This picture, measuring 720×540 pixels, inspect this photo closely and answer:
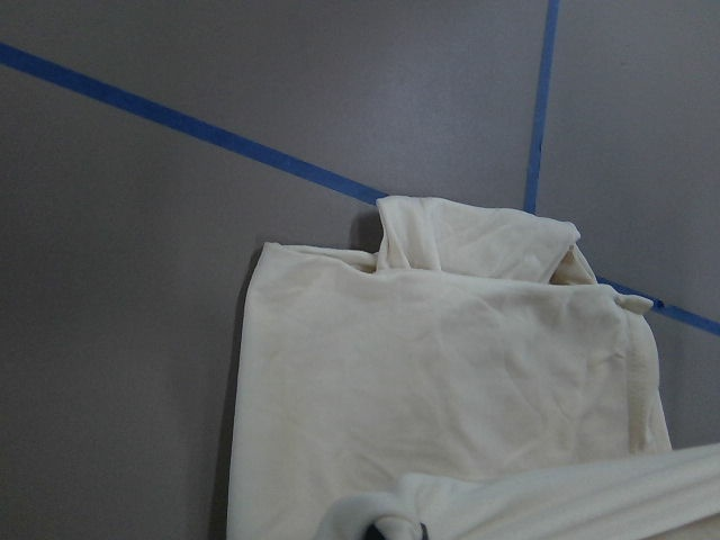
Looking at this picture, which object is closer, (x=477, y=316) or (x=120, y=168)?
(x=120, y=168)

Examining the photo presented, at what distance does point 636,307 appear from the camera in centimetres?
37.1

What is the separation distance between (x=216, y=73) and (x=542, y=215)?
0.228 metres

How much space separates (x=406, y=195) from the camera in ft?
1.054

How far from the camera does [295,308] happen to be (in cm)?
27.3

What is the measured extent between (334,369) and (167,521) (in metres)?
0.105

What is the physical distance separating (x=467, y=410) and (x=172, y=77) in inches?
9.63

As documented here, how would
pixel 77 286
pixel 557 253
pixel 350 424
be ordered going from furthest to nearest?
1. pixel 557 253
2. pixel 350 424
3. pixel 77 286

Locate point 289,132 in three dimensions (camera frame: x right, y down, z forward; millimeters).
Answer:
(-40, -80, 299)

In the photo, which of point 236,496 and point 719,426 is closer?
point 236,496

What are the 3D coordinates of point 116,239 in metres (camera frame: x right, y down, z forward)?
(-0.118, -0.017, 0.254)

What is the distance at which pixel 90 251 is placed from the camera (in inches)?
9.79

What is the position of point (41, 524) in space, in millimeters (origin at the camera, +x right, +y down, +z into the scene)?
(-137, 108, 223)

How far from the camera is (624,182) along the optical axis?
1.304ft

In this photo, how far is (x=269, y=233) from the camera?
28.3cm

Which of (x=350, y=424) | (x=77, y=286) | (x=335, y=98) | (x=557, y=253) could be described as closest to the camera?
(x=77, y=286)

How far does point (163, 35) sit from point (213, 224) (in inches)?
4.18

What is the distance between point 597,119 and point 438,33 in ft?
0.470

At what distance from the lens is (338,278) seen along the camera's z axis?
28.2 centimetres

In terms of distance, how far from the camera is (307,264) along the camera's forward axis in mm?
277

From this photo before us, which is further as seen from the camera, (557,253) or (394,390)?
(557,253)

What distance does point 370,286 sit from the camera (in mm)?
289

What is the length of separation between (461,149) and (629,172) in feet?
0.496
